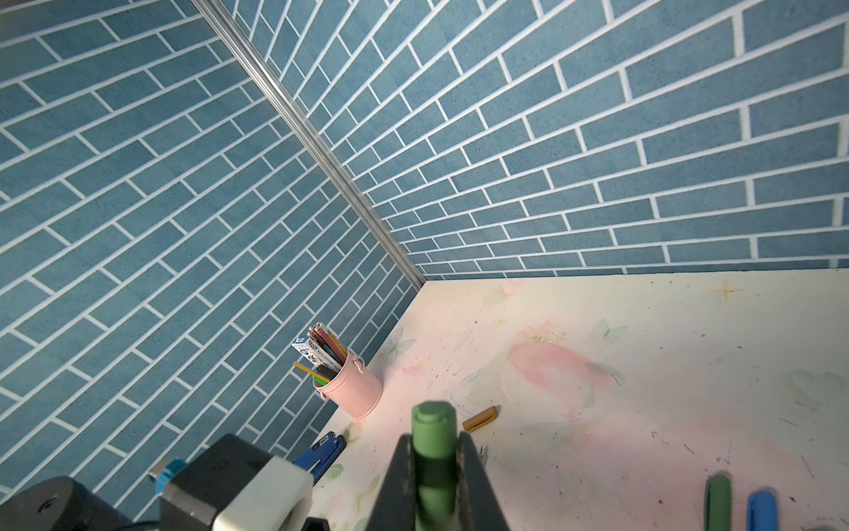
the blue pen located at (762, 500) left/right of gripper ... Right
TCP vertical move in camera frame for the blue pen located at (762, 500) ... Down
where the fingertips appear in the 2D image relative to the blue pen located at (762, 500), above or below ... Above
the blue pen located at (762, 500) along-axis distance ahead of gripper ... 87 mm
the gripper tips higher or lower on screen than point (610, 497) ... Higher
